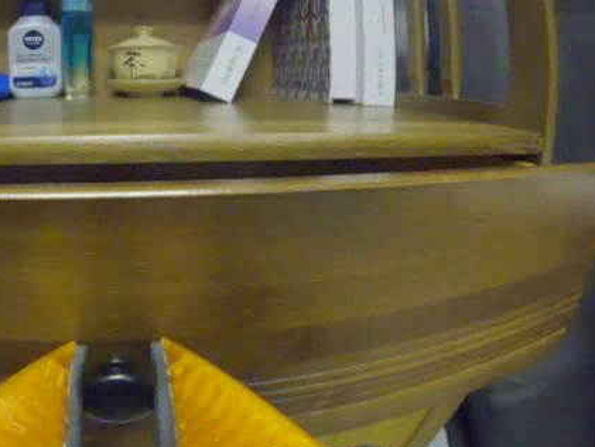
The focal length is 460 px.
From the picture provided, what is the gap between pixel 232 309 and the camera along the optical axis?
6.35 inches

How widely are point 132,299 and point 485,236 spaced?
0.157m

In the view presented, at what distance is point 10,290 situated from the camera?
0.418 feet

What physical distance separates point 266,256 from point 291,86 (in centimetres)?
38.2

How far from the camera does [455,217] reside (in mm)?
187

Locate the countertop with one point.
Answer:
(108, 143)

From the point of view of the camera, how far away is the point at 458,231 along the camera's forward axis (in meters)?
0.191

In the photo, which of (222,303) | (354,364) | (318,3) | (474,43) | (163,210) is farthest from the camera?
(474,43)

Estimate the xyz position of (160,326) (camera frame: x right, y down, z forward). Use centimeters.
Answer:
(-4.6, 4.3, 15.4)

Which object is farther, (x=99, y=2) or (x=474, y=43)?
(x=474, y=43)

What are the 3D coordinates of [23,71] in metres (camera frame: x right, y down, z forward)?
(-0.287, -0.189, 0.399)

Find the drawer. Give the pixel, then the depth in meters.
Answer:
(108, 273), 0.137 meters

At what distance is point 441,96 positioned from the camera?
0.370m

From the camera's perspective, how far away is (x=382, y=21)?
0.396 metres

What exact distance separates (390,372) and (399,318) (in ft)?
0.138

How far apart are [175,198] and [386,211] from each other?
0.258 ft

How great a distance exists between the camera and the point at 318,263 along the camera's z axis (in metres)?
0.167

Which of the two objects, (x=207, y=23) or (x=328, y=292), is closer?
(x=328, y=292)

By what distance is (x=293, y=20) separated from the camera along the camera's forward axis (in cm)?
46.1
